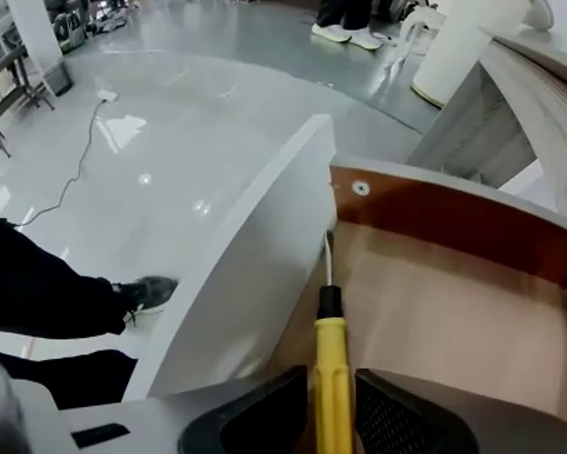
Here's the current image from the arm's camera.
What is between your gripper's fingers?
A yellow and black screwdriver
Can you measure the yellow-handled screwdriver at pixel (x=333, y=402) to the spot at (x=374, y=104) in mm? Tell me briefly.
961 millimeters or so.
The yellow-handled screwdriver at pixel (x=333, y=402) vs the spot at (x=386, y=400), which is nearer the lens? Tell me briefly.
The spot at (x=386, y=400).
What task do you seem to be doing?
You seem to be using a screwdriver to assemble or take apart a drawer-like piece of furniture.
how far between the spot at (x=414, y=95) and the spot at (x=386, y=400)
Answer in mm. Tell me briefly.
Straight line: 1217 millimeters.
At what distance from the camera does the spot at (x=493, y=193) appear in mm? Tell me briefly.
79 millimeters.
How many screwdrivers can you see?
You can see one screwdriver.
